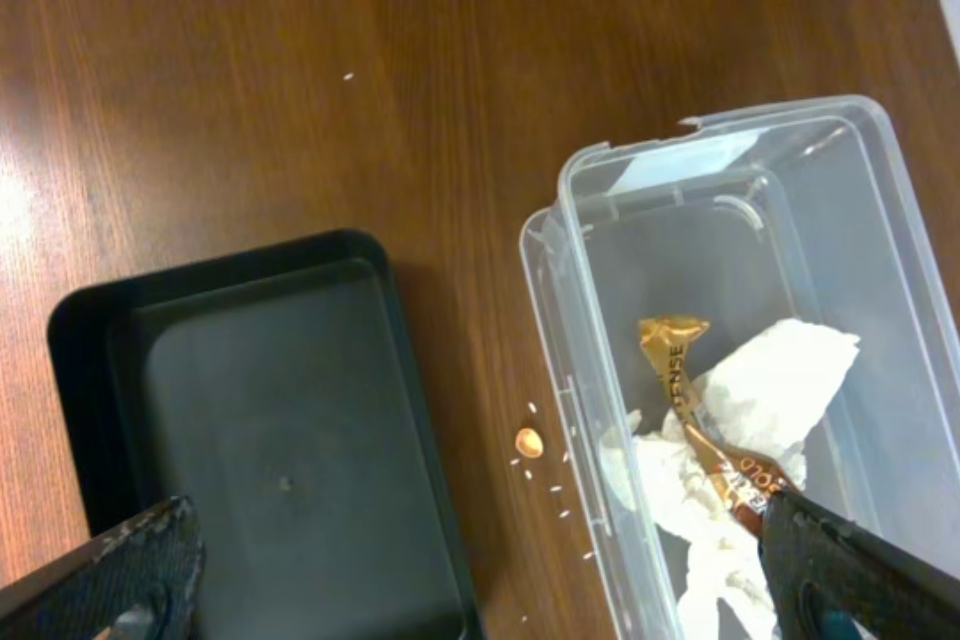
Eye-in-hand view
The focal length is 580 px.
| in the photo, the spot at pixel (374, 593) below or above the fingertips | below |
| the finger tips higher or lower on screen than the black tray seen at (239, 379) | lower |
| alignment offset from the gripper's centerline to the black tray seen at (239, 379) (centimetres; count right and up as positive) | [-15.2, -11.4] |
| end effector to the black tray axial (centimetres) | 23.0 |
